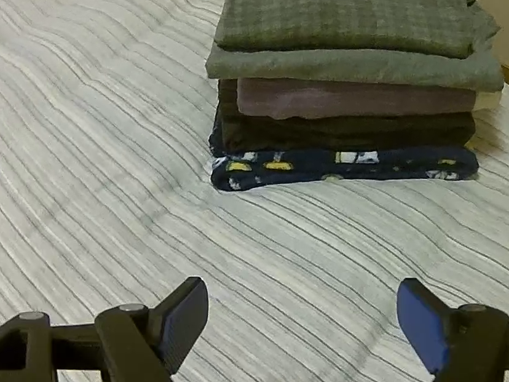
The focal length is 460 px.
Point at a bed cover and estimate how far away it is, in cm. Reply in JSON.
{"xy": [12, 155], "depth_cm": 50.8}
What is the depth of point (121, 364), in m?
0.07
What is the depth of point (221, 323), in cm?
38.3
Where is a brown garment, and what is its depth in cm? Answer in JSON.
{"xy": [244, 133], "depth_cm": 46.8}
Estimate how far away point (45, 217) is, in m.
0.46
